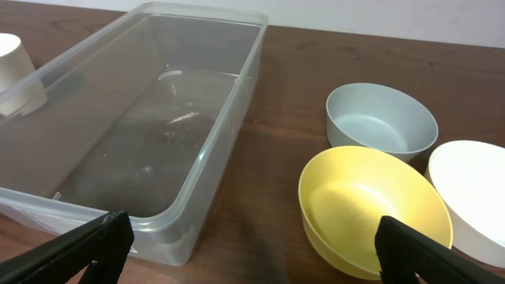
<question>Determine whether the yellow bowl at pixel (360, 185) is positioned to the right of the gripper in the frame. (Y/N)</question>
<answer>Y</answer>
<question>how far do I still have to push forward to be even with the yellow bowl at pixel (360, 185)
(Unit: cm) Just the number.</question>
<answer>15.1</answer>
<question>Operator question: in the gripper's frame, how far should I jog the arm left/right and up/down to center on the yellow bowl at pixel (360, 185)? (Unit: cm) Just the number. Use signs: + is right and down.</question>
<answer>11.3, 8.1</answer>
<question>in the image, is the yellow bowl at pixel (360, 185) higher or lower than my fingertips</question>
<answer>higher</answer>
